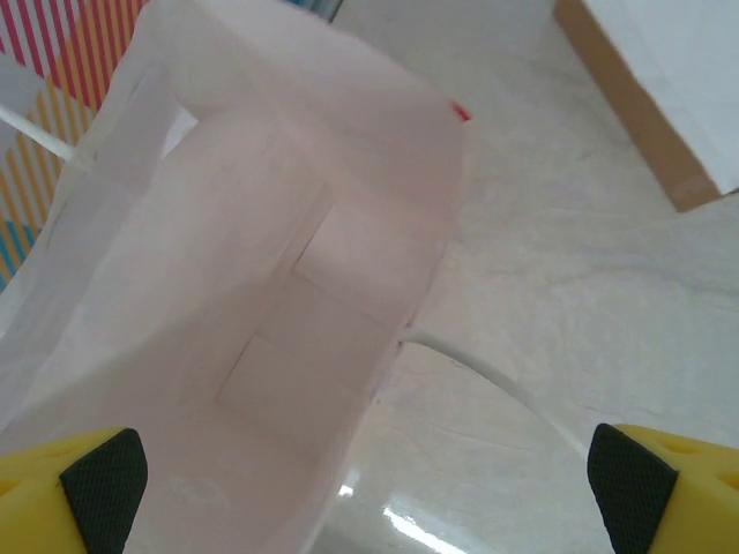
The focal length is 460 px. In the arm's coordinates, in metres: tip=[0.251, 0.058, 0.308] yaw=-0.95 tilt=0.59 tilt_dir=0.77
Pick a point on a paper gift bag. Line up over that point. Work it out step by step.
Paper gift bag: at (267, 289)
Where the gripper would land: (397, 366)
Gap right in the image ≈ -0.108 m
Gap up in the image ≈ 0.065 m
Image right, in the arm's axes = (cos(yaw), sin(yaw)) = (cos(-0.95), sin(-0.95)) = (0.582, -0.813)
Image up, in the arm's axes = (-sin(yaw), cos(yaw)) = (0.813, 0.582)
Move = gap right × image right + gap up × image up = -0.108 × (0.582, -0.813) + 0.065 × (0.813, 0.582) = (-0.010, 0.126) m
Goal = tip + move = (0.251, 0.058) + (-0.010, 0.126) = (0.241, 0.184) m
Length of the move = √((-0.010)² + 0.126²) = 0.126 m
Already lined up (within 0.02 m)? 0.126 ≥ 0.02, so no
